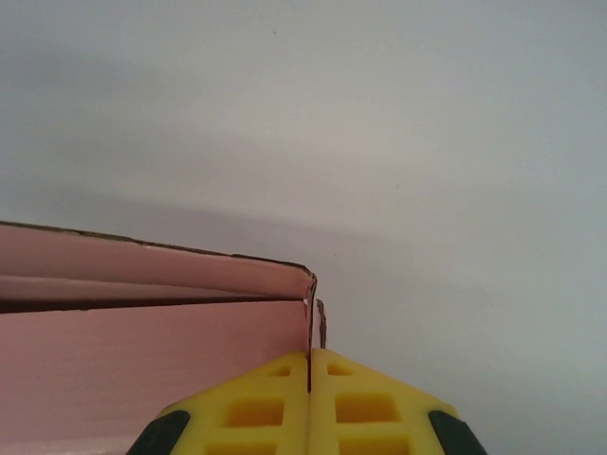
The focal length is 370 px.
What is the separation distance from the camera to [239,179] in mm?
268

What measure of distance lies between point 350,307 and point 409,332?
37mm

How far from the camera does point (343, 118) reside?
30.4 cm

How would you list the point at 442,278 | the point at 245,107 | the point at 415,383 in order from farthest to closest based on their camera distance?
the point at 245,107 > the point at 442,278 > the point at 415,383

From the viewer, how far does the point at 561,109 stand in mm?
325

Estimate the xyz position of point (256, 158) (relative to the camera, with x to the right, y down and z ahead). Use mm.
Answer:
(-36, -51, 278)

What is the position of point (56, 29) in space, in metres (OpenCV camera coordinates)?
(-0.230, -0.183, 0.340)

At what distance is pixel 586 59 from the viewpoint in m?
0.364

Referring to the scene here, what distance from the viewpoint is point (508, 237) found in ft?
0.842

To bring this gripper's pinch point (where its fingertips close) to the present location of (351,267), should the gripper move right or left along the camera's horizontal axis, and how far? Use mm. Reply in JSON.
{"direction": "right", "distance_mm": 29}

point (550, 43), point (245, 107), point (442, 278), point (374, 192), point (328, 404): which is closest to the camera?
point (328, 404)

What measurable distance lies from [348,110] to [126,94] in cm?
18.4

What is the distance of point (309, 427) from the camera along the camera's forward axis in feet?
0.198

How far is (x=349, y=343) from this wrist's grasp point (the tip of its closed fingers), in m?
0.127

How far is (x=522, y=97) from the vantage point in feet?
1.086

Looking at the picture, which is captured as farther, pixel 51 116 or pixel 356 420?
pixel 51 116

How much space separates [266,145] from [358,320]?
0.148 metres

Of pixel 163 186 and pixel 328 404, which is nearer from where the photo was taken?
pixel 328 404

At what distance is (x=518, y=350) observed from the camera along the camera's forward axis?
217 millimetres

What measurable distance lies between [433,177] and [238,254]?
15.6 centimetres

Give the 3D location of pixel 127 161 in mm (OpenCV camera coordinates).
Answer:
(-130, -48, 269)

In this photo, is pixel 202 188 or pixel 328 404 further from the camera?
pixel 202 188

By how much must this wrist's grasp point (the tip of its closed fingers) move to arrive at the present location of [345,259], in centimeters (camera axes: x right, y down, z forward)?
(2.5, -1.5, 14.7)

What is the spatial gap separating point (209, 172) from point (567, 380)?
0.857 ft

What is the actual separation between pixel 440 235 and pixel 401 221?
0.092 ft

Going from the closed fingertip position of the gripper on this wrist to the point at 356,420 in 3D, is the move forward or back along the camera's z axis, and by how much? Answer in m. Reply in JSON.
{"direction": "back", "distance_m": 0.022}

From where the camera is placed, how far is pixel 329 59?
0.342 meters
